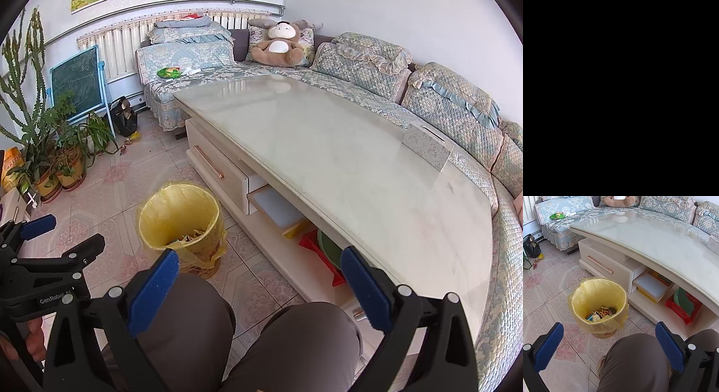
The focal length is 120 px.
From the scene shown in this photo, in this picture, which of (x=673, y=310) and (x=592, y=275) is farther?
(x=592, y=275)

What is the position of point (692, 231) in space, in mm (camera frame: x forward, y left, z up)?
(970, -824, 681)

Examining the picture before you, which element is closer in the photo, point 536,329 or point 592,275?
point 536,329

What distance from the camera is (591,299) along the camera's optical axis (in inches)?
25.49

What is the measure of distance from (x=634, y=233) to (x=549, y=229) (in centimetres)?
111.7

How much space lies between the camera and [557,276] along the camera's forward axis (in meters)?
1.023

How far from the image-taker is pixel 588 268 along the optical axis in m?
0.956

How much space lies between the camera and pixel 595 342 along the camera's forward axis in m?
0.663

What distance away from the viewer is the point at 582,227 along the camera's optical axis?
26.18 inches

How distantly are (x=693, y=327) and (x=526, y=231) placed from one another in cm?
244.3

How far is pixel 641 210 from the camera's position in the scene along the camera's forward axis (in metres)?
1.440

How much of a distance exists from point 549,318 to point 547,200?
5.424ft

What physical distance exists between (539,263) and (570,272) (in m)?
0.545

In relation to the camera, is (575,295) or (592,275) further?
(592,275)

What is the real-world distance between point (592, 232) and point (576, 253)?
0.795 meters

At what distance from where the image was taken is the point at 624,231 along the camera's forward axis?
0.598 metres

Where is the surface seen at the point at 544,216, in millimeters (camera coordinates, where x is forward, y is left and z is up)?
(1025, 1005, 1053)

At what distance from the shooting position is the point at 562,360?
557 mm

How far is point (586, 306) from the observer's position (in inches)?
24.91

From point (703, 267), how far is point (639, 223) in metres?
0.564

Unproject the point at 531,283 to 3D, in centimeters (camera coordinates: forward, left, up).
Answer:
(94.6, 94.2, 10.9)

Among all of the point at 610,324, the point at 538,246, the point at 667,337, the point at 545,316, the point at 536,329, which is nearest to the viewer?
the point at 667,337

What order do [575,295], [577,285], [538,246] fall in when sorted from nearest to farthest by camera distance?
[575,295]
[577,285]
[538,246]
